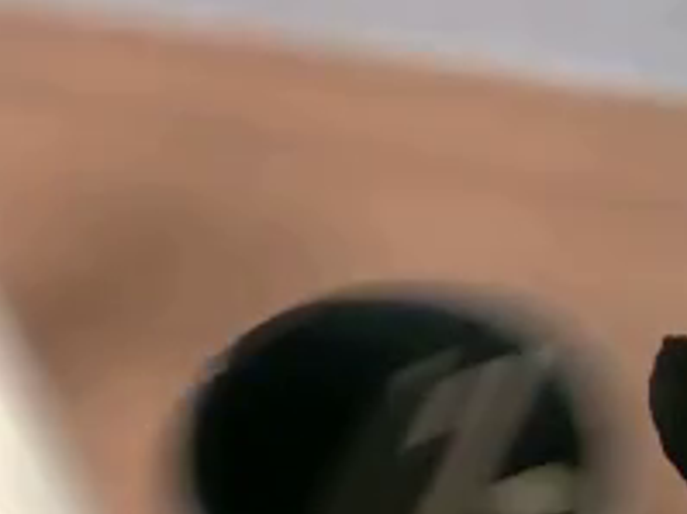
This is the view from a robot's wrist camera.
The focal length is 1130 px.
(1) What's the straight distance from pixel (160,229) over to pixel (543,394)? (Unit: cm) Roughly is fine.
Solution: 45 centimetres
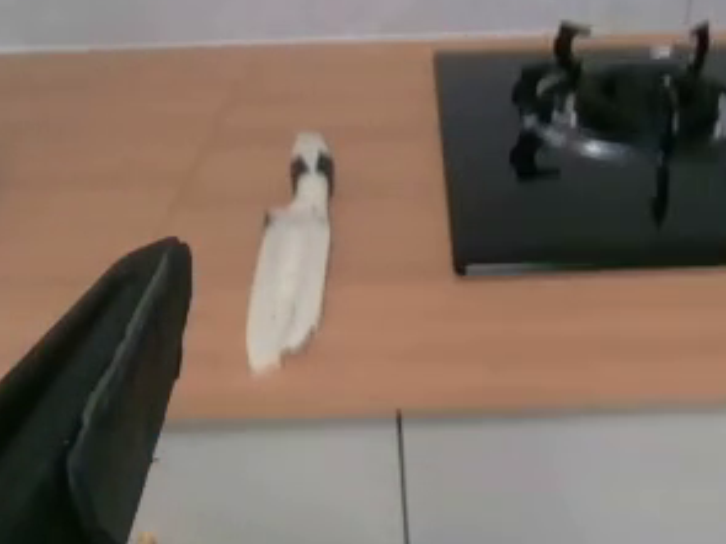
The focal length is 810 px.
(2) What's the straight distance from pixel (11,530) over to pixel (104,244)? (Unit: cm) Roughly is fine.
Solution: 47 centimetres
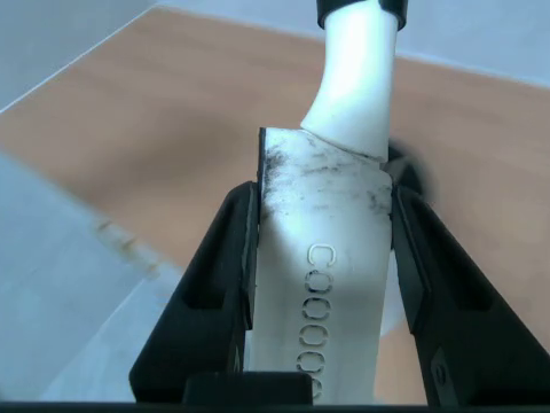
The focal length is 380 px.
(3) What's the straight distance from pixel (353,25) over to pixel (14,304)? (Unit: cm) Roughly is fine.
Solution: 126 centimetres
